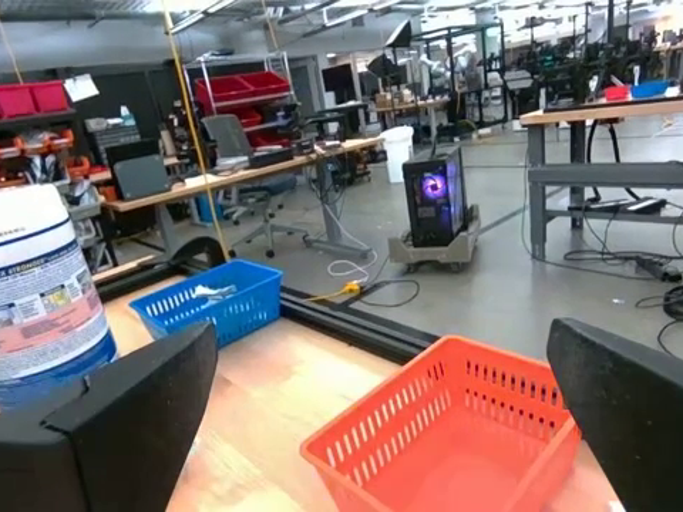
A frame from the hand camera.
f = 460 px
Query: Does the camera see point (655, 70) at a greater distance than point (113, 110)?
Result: No.
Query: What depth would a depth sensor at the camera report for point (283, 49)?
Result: 4.29 metres.
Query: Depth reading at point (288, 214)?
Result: 4.15 metres.
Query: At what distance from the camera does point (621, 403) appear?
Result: 0.08 metres.
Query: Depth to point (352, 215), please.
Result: 3.83 metres.
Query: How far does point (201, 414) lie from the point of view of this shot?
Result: 0.10 metres.
